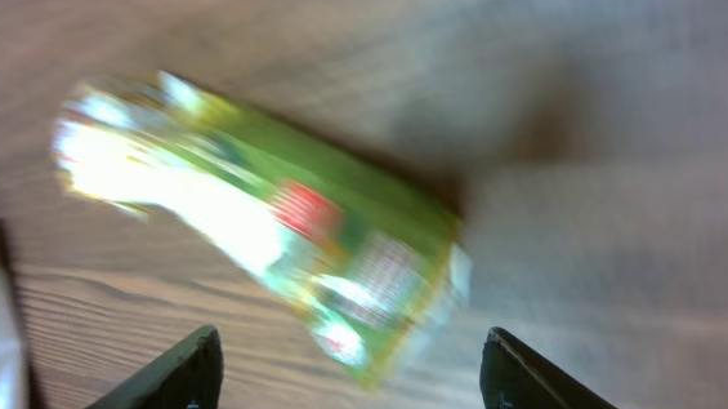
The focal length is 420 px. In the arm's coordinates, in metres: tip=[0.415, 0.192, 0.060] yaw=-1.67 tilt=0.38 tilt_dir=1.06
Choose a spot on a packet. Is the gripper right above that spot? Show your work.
Packet: at (334, 232)
Spot straight below the gripper: (399, 264)
Error right in the picture: about -0.022 m
Error up in the picture: about 0.009 m
Picture right, in the arm's axes = (cos(yaw), sin(yaw)) = (cos(-1.67), sin(-1.67)) = (-0.099, -0.995)
Picture up, in the arm's axes = (-sin(yaw), cos(yaw)) = (0.995, -0.099)
Move = error right * picture right + error up * picture up = -0.022 * (-0.099, -0.995) + 0.009 * (0.995, -0.099) = (0.011, 0.021) m
Target = tip + move = (0.415, 0.192) + (0.011, 0.021) = (0.426, 0.213) m
Length of the move = sqrt(0.011^2 + 0.021^2) = 0.024 m
Lined up (within 0.02 m)? 0.024 >= 0.02, so no
